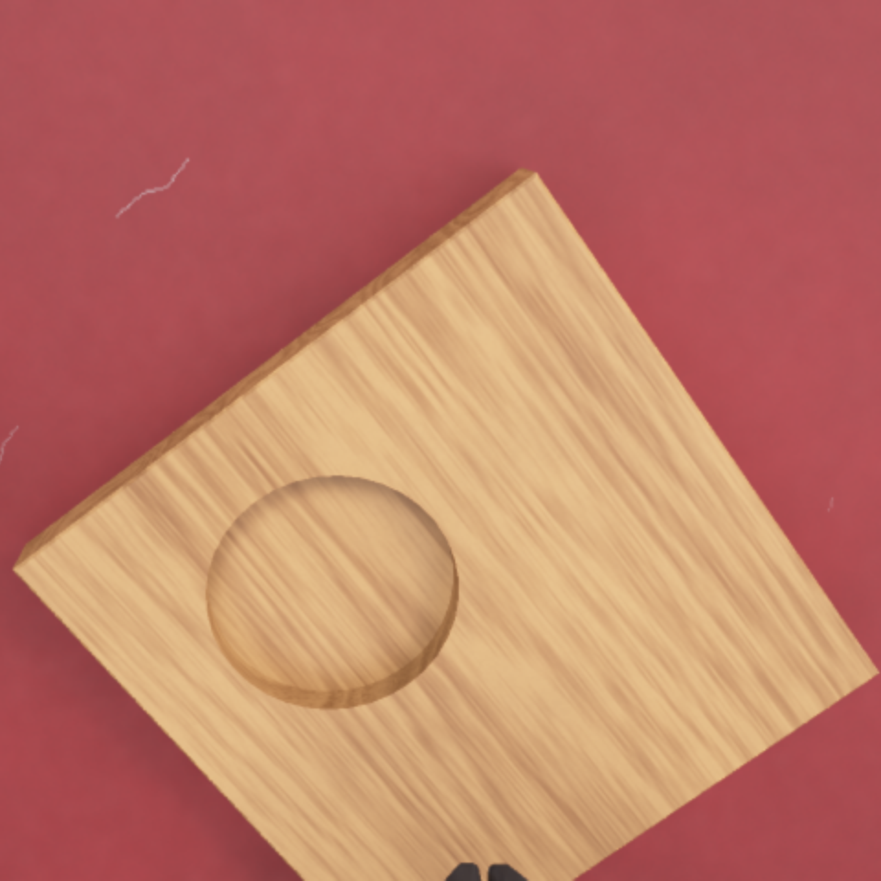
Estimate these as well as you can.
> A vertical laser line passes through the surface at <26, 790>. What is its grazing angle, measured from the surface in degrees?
90 deg
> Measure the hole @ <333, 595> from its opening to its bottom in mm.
7 mm
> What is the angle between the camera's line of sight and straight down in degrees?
18 deg
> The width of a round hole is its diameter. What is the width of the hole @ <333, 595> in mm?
43 mm
